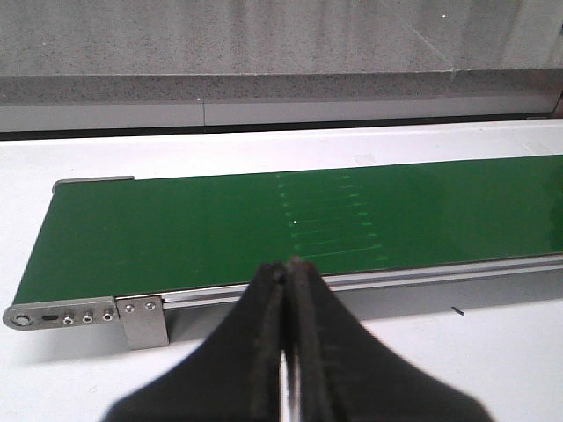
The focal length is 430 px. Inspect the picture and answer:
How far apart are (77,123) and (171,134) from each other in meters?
0.129

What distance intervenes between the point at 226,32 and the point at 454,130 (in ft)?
1.333

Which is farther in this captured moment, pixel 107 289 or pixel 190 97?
pixel 190 97

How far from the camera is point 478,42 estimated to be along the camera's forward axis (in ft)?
2.414

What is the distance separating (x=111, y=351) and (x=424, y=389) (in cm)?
37.6

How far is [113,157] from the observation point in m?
0.597

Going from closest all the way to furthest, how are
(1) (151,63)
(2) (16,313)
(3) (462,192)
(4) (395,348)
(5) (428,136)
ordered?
(2) (16,313), (4) (395,348), (3) (462,192), (1) (151,63), (5) (428,136)

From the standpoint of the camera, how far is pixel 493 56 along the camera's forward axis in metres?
0.690

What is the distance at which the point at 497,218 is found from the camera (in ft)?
1.423

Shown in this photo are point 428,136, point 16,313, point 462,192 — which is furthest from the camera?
point 428,136

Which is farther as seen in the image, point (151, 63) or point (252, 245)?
point (151, 63)

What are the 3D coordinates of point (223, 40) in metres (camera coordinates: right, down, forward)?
(-0.094, -0.243, 0.695)

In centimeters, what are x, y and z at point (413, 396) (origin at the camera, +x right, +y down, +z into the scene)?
(1.8, 2.9, 6.1)

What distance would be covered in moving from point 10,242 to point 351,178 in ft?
1.238

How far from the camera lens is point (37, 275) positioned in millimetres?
353

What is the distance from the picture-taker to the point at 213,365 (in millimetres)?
70

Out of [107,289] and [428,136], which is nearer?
[107,289]

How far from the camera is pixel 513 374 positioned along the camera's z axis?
1.257ft

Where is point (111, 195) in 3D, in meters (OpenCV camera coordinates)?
(-0.170, 0.004, 0.432)

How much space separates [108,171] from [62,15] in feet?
1.165

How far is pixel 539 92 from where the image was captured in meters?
0.692

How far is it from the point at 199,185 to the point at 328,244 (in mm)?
152

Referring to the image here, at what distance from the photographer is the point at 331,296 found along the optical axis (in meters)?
0.096
